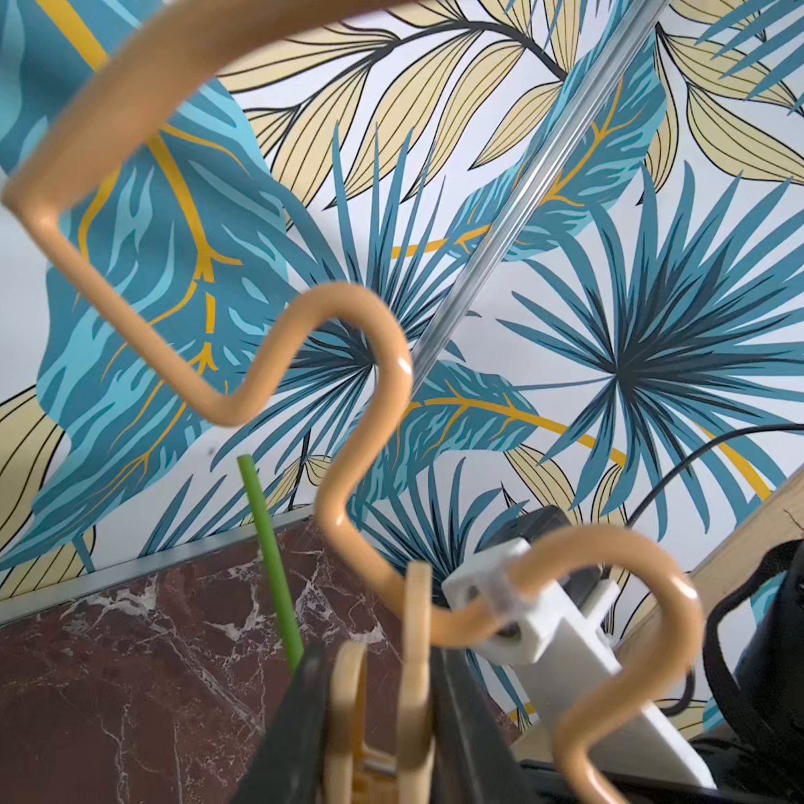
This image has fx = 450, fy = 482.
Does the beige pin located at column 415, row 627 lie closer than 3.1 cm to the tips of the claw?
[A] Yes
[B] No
A
